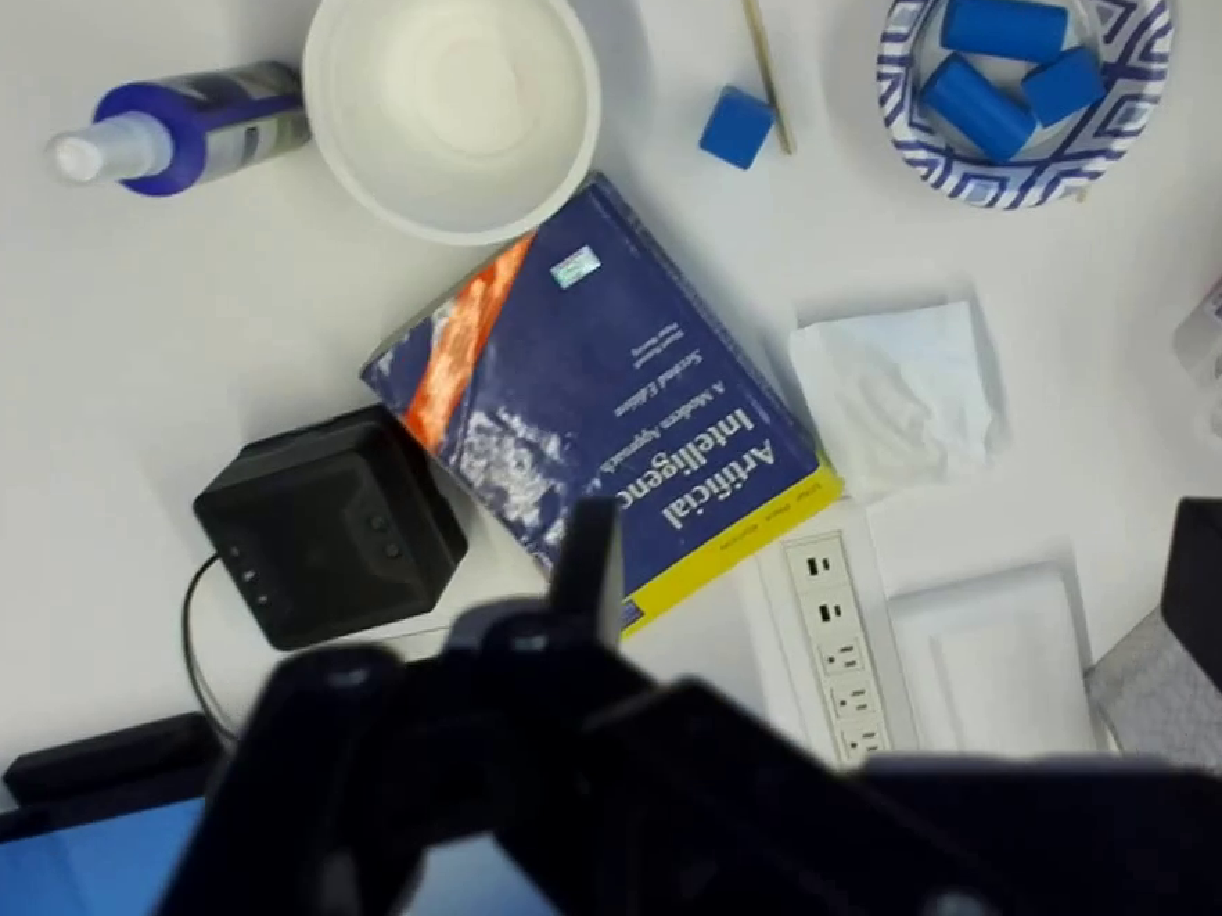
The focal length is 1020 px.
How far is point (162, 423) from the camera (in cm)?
68.2
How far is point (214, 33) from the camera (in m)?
0.582
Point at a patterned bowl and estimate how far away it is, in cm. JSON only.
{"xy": [1128, 112], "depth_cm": 54.3}
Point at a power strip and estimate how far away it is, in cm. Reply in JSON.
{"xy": [840, 653], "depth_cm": 72.4}
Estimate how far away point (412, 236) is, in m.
0.623
